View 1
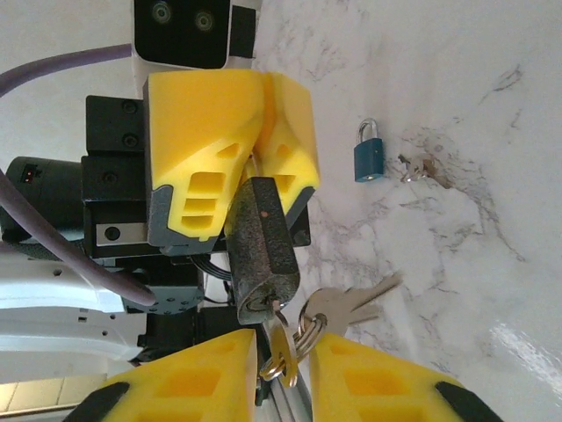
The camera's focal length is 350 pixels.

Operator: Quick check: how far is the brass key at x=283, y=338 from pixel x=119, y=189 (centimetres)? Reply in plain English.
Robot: Estimated: 10.0 centimeters.
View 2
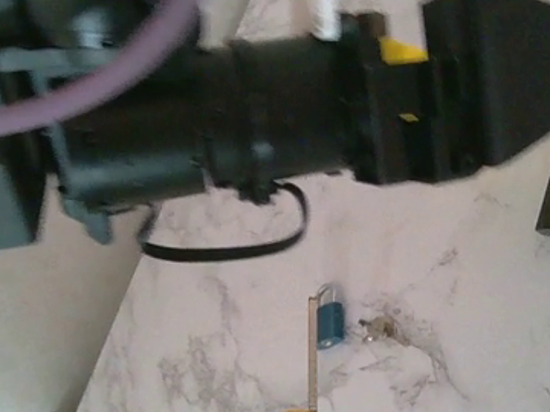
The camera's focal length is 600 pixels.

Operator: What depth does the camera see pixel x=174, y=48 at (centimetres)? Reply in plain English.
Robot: About 19.7 centimeters from the camera.
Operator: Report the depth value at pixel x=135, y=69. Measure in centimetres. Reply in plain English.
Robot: It's roughly 18.2 centimeters from the lens.
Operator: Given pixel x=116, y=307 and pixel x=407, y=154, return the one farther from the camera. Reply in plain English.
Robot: I think pixel x=116, y=307.
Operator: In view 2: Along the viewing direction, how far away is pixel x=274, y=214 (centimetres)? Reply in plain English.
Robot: Roughly 50.5 centimeters from the viewpoint.
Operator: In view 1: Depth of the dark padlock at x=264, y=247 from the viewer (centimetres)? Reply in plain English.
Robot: Maybe 7.7 centimeters.
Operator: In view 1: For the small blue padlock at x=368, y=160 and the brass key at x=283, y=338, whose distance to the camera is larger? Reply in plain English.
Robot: Looks like the small blue padlock.
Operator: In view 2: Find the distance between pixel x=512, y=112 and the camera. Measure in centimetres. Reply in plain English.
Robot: Roughly 19.1 centimeters from the viewpoint.
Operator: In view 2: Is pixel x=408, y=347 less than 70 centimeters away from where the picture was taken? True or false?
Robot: True.
